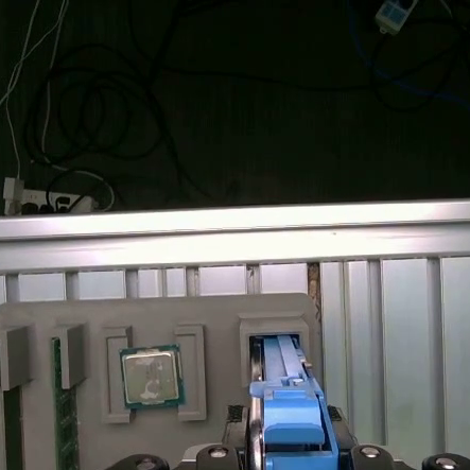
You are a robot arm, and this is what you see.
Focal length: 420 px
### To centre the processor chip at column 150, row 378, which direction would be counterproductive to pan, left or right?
right

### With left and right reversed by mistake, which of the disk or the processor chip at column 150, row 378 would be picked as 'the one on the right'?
the processor chip

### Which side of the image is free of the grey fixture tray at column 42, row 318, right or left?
right

